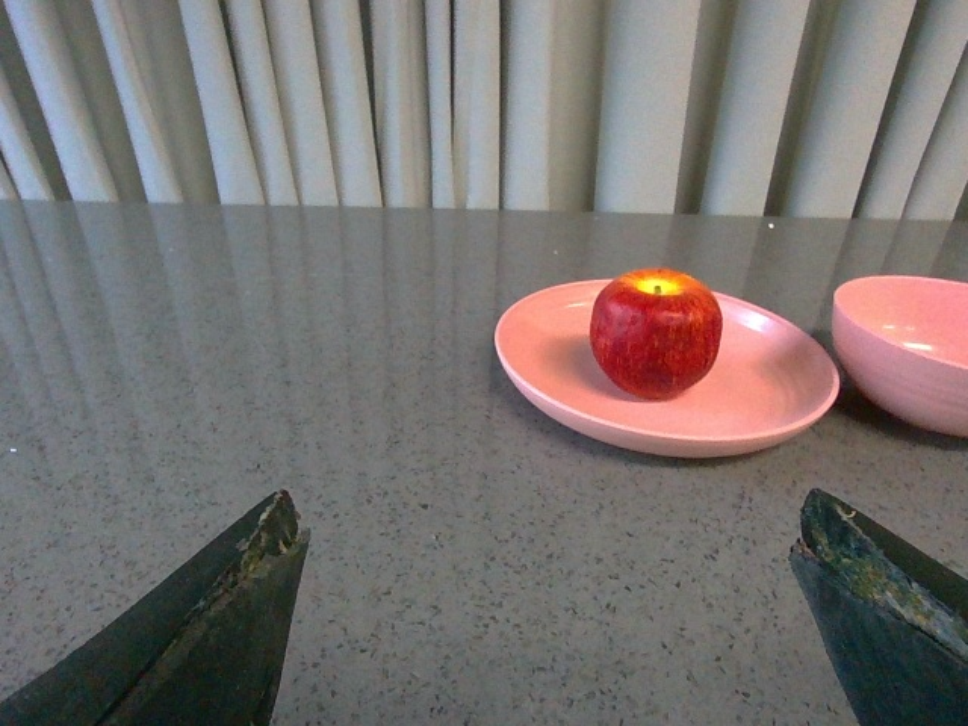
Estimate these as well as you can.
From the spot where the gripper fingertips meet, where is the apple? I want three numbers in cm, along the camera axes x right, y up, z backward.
[8.0, 4.9, -20.6]
